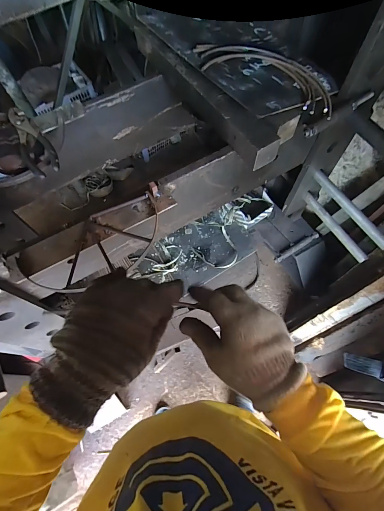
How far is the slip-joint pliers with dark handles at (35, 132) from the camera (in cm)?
53.1
